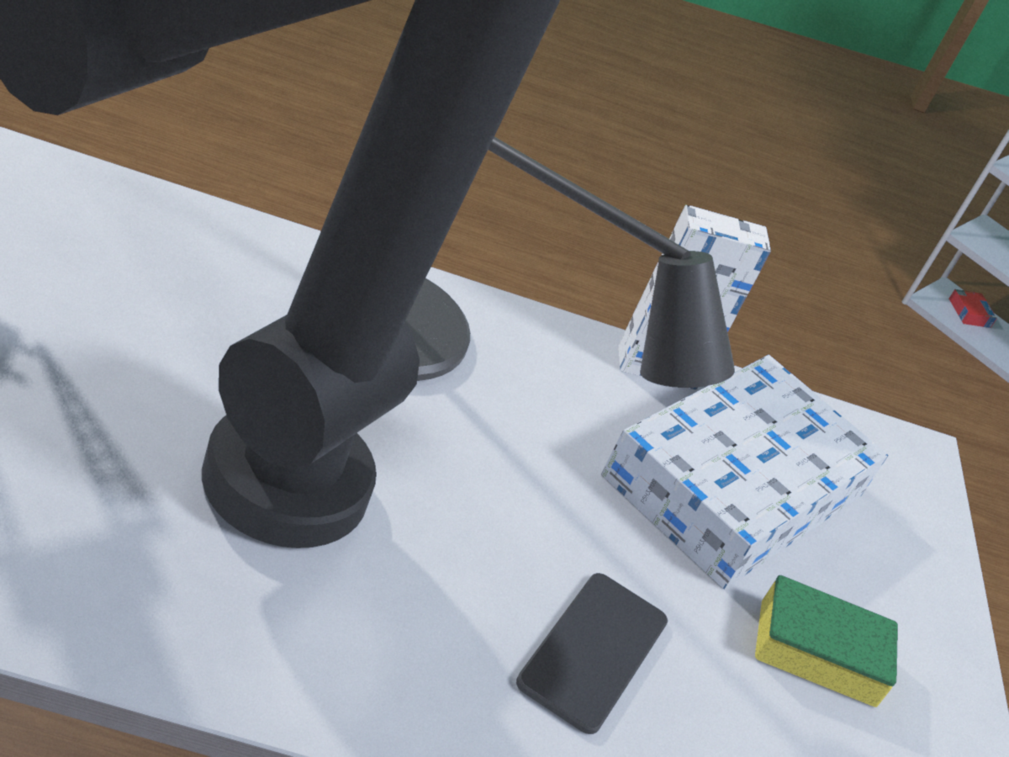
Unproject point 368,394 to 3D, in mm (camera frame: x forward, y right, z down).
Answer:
(1091, -99, 11)

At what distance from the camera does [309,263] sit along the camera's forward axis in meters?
1.045

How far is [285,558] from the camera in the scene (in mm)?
1144

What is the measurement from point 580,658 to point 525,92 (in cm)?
243.2

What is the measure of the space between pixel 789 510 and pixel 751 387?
15.6 centimetres

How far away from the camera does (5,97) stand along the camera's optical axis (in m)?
2.796

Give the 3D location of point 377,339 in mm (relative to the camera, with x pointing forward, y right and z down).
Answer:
(1050, -89, -27)

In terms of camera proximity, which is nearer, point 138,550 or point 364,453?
point 138,550

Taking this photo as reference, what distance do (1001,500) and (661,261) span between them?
6.344 ft

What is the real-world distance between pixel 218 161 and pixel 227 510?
5.966ft

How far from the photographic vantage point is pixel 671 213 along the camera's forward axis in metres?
3.229

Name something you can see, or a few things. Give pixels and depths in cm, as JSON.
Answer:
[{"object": "phone", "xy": [592, 653], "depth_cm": 115.9}, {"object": "box", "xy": [742, 468], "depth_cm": 130.3}]

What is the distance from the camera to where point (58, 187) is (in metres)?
1.389

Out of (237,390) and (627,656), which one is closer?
(237,390)

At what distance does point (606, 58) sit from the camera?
367.1 cm

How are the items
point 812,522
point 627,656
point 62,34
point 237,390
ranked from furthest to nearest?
point 812,522, point 627,656, point 237,390, point 62,34

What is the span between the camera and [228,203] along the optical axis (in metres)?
1.452

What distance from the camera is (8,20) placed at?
936 mm
